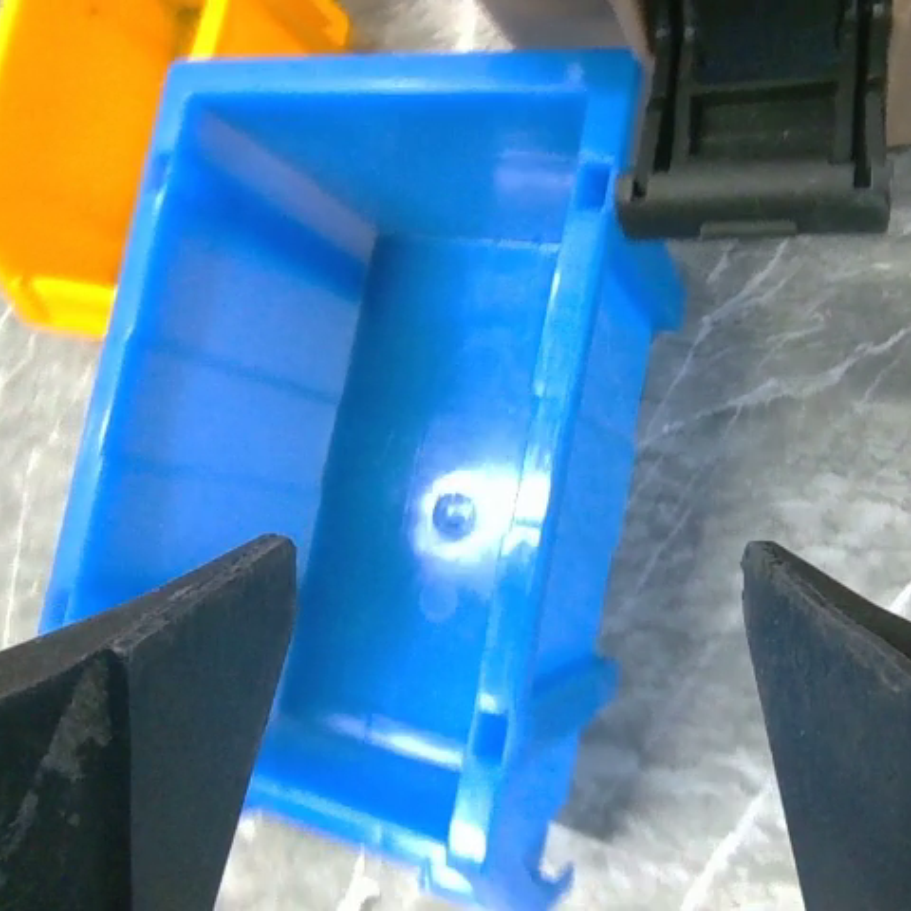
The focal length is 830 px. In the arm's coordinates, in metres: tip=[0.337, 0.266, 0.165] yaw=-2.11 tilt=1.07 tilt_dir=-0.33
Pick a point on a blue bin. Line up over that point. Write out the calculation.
Blue bin: at (393, 308)
Spot straight below the gripper: (686, 569)
Error right in the picture ≈ -0.119 m
Error up in the picture ≈ 0.109 m
Picture right, in the arm's axes = (cos(yaw), sin(yaw)) = (cos(-2.11), sin(-2.11)) = (-0.513, -0.858)
Picture up, in the arm's axes = (-sin(yaw), cos(yaw)) = (0.858, -0.513)
Move = error right × picture right + error up × picture up = -0.119 × (-0.513, -0.858) + 0.109 × (0.858, -0.513) = (0.155, 0.046) m
Target = tip + move = (0.337, 0.266) + (0.155, 0.046) = (0.492, 0.312) m
Length of the move = √(0.155² + 0.046²) = 0.162 m
Already lined up (within 0.02 m)? 0.162 ≥ 0.02, so no
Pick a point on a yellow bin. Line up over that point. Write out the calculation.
Yellow bin: at (54, 143)
Spot straight below the gripper: (686, 569)
Error right in the picture ≈ -0.265 m
Error up in the picture ≈ 0.188 m
Picture right, in the arm's axes = (cos(yaw), sin(yaw)) = (cos(-2.11), sin(-2.11)) = (-0.513, -0.858)
Picture up, in the arm's axes = (-sin(yaw), cos(yaw)) = (0.858, -0.513)
Move = error right × picture right + error up × picture up = -0.265 × (-0.513, -0.858) + 0.188 × (0.858, -0.513) = (0.297, 0.131) m
Target = tip + move = (0.337, 0.266) + (0.297, 0.131) = (0.634, 0.397) m
Length of the move = √(0.297² + 0.131²) = 0.325 m
Already lined up (within 0.02 m)? 0.325 ≥ 0.02, so no
